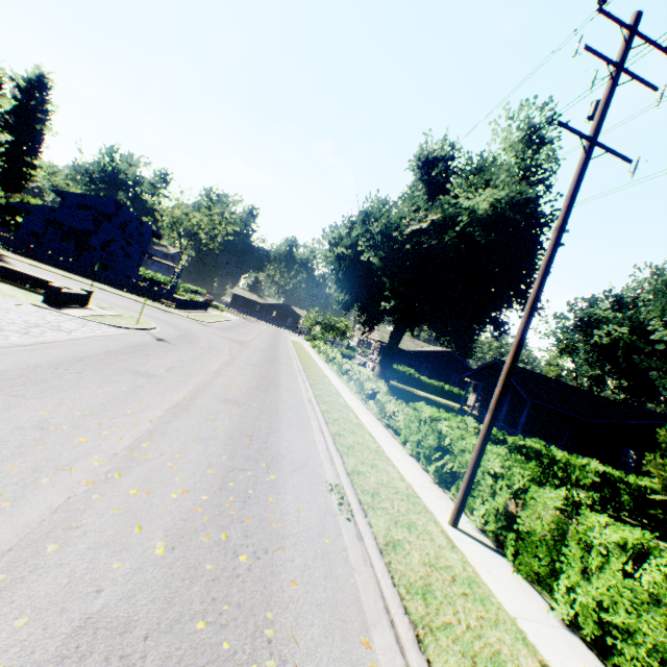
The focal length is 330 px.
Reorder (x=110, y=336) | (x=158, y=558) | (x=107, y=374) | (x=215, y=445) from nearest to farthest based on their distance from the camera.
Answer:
(x=158, y=558)
(x=215, y=445)
(x=107, y=374)
(x=110, y=336)

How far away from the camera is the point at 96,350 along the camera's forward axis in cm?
1086

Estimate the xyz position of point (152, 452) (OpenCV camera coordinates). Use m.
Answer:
(-3.30, 2.17, 6.08)

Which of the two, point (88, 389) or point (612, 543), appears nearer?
point (612, 543)

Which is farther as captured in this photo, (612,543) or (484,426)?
(484,426)

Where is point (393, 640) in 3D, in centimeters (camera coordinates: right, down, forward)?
(71, 366, 397)

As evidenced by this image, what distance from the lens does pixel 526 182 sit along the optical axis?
24422mm

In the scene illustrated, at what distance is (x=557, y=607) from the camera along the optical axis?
5348 millimetres

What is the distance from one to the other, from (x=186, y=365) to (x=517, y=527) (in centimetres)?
1181

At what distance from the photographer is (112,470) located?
5164mm

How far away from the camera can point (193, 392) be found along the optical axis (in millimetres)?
10266

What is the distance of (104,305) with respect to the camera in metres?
19.8

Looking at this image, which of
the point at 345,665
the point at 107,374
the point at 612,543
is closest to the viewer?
the point at 345,665

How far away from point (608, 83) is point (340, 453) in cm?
1075

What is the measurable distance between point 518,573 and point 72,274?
38.1m

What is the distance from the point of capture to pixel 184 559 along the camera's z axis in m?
4.03

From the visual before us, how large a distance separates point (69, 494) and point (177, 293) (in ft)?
209

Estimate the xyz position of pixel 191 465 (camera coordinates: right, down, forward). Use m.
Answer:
(-2.62, 2.42, 6.13)

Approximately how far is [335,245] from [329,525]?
28.6m

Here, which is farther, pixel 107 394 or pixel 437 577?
pixel 107 394

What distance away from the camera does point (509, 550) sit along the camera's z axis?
656cm

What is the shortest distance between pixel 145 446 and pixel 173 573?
9.87ft

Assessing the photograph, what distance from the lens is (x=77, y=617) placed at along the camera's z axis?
2988 mm
